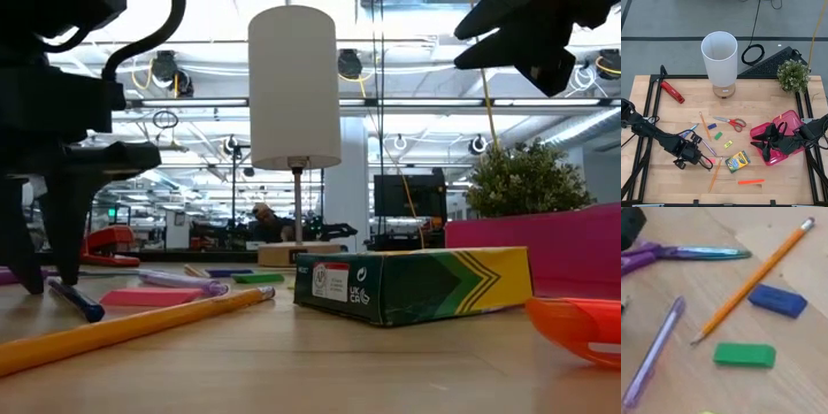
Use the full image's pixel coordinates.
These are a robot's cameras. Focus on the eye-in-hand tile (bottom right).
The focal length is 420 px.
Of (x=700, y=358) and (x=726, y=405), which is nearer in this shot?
(x=726, y=405)

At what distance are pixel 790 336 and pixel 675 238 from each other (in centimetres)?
21.3

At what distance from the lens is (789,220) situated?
0.48 meters

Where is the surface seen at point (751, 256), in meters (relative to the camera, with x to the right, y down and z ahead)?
(0.026, -0.055, 0.448)

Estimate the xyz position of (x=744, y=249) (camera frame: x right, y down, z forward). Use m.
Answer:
(0.018, -0.063, 0.459)

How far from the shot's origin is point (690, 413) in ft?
1.07

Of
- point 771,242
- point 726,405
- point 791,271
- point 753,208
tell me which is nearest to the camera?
point 726,405

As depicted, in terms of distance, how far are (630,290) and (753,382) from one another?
19.3 cm

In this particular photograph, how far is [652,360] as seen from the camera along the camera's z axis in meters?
0.37

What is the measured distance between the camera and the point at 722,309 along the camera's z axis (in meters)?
0.39

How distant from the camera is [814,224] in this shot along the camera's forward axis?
1.510 ft

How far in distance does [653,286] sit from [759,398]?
189 millimetres

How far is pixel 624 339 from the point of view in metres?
0.40

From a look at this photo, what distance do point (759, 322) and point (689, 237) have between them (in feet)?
0.56

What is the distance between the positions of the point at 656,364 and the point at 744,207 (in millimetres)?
235

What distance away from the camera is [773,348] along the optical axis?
14.01 inches

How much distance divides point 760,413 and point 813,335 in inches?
3.26

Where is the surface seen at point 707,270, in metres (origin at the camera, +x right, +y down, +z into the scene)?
(-0.020, -0.042, 0.449)

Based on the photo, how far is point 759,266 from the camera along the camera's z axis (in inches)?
17.07

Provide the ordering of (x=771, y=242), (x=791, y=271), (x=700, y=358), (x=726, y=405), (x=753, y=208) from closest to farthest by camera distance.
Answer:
(x=726, y=405) → (x=700, y=358) → (x=791, y=271) → (x=771, y=242) → (x=753, y=208)

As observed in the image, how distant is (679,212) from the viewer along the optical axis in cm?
54.5

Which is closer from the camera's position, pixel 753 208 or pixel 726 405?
pixel 726 405
